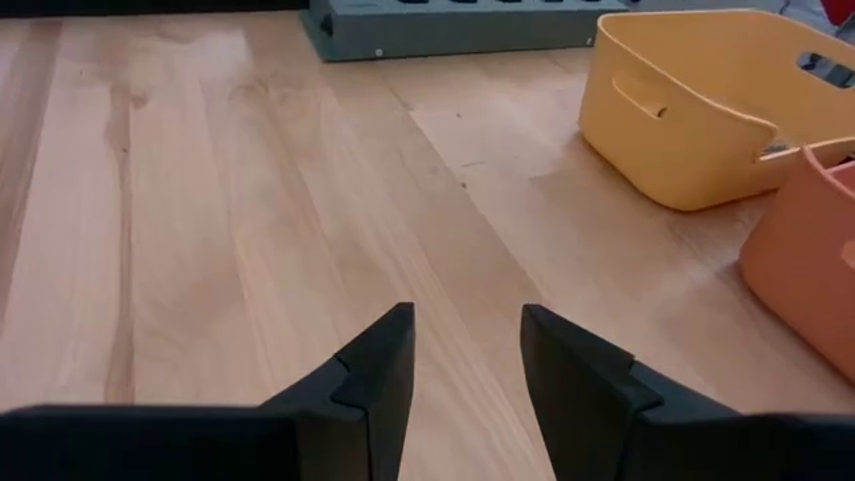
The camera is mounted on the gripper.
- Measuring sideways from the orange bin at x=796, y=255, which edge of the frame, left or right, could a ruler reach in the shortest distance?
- Right
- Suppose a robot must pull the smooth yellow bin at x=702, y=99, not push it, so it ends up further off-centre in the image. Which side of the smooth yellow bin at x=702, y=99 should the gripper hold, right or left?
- Right
